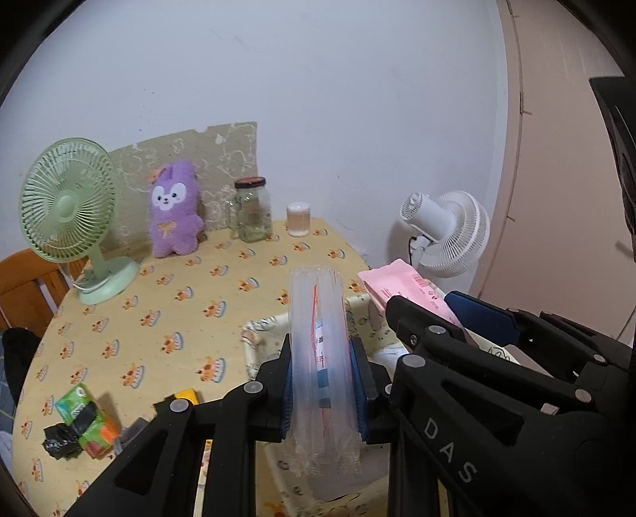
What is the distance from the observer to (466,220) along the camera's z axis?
0.602 metres

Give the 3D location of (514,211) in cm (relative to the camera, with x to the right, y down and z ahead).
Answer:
(86.1, -29.7, 81.2)

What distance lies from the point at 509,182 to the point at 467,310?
3.621ft

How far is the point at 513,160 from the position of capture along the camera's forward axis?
72.9 cm

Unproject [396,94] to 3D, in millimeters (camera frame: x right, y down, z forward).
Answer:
(230, -558, 561)

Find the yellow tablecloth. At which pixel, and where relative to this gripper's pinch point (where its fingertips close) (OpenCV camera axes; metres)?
(159,318), offset (-0.254, 0.029, 0.191)

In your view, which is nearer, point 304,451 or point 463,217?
point 304,451

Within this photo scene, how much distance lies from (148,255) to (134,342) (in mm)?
305

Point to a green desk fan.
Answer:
[68, 207]

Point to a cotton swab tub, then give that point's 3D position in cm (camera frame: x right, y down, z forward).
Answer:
[298,219], at (-5.2, -13.6, 55.4)

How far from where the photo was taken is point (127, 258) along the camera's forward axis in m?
0.445

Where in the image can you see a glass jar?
(251, 211)

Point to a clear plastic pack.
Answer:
[320,358]

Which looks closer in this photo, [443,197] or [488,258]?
[443,197]

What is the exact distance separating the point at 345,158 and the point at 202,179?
0.392 m

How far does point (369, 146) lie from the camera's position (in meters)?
0.635

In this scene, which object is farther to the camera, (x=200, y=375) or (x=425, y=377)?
(x=200, y=375)

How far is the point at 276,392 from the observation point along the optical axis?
0.076m

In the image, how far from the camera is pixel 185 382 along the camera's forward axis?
237 mm

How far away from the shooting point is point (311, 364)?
9.5cm

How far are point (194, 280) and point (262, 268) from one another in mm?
134

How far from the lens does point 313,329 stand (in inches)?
4.15

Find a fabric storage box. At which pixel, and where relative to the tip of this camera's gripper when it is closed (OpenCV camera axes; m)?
(258,338), offset (-0.049, 0.013, 0.055)
